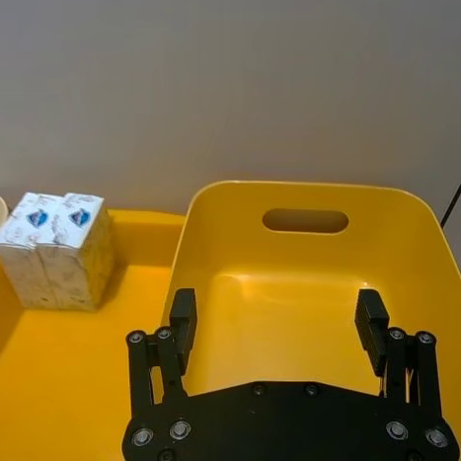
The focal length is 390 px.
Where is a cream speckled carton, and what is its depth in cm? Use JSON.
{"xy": [75, 248], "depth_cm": 30.5}
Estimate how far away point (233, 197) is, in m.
0.348
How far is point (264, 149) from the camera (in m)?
0.326
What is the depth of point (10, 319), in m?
0.354
